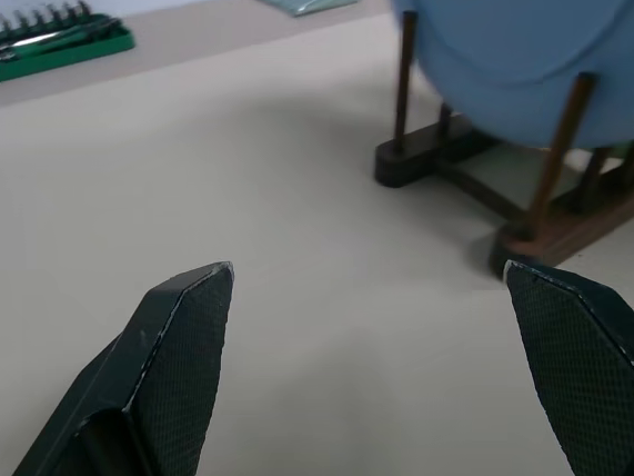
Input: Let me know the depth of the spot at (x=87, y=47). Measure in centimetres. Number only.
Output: 44.6
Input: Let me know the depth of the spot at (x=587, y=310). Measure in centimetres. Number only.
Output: 7.1
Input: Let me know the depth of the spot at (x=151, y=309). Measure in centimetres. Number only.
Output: 7.2
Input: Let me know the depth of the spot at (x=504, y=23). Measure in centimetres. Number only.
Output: 17.5
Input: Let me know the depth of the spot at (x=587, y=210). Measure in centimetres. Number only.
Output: 21.5
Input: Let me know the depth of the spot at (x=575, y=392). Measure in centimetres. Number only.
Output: 7.3
